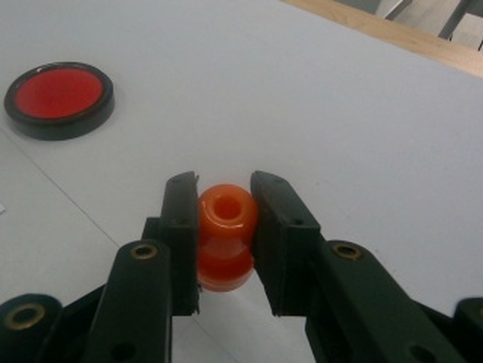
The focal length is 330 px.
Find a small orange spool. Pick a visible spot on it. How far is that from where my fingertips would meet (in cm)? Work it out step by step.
Where the fingertips would meet: at (221, 200), depth ≈ 11.2 cm
Small orange spool: at (228, 210), depth ≈ 9.6 cm
Ahead = object depth - fingertip depth = 9.6 - 11.2 = -1.6 cm
Right of the fingertips ≈ 0.1 cm
Down from the fingertips ≈ 0.2 cm
Straight-line distance = √(ahead² + right² + down²) = √((-1.6)² + 0.1² + 0.2²) = 1.6 cm
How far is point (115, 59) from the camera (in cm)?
26.5
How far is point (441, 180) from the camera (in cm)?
19.7
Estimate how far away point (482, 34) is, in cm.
155.8
